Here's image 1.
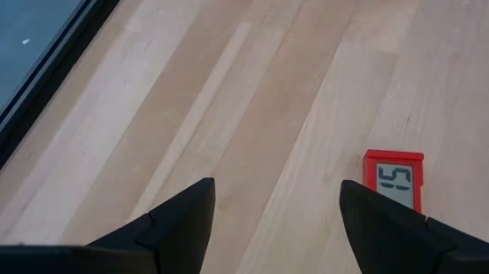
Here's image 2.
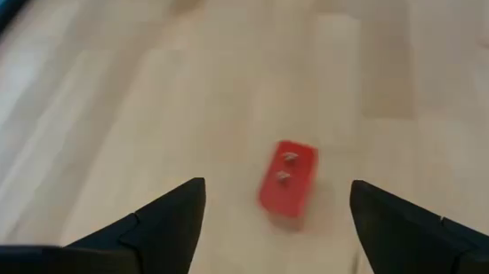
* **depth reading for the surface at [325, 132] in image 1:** 22 cm.
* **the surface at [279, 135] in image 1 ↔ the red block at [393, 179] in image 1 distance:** 9 cm.
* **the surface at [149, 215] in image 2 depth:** 7 cm.
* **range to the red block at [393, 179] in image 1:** 18 cm.
